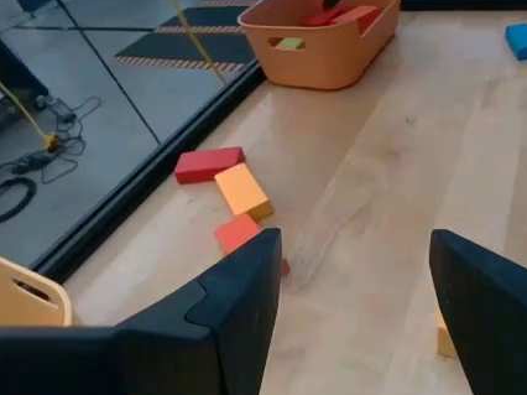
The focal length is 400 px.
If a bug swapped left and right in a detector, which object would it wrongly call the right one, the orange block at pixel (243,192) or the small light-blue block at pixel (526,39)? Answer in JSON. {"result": "the orange block"}
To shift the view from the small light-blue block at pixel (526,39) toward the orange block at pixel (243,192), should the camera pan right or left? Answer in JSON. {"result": "left"}
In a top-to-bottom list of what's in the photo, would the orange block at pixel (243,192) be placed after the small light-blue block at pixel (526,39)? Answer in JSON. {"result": "yes"}
